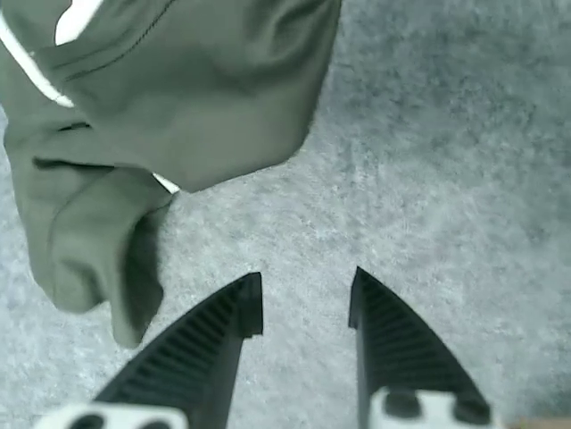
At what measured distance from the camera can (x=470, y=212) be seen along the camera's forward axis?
0.645 ft

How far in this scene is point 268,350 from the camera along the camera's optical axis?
0.230 metres

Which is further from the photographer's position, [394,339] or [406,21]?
[406,21]

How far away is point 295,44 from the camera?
182 mm

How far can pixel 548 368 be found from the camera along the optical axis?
0.675 feet

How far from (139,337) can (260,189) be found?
0.338 ft

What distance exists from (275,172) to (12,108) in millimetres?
127

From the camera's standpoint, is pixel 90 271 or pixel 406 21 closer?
pixel 406 21

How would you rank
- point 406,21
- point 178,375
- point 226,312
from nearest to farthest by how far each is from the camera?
point 178,375
point 226,312
point 406,21

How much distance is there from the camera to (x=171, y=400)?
3.18 inches

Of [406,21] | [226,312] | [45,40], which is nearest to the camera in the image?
[226,312]

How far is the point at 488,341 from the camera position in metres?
0.208

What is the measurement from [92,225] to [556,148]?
216 mm

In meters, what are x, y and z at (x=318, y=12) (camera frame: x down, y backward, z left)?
(-0.090, -0.180, -0.016)

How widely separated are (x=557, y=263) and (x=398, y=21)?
13.8cm

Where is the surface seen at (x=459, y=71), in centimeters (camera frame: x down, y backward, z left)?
(-6.5, -18.4, -8.0)

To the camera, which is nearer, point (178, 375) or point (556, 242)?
point (178, 375)

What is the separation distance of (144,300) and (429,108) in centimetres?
17.4

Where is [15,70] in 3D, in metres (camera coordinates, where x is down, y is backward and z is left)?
(-0.075, -0.208, 0.139)

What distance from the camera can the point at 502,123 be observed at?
186 millimetres

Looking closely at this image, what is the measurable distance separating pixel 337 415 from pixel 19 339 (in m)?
0.203

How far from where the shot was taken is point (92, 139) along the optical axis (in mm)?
182

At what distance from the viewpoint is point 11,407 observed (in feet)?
0.883
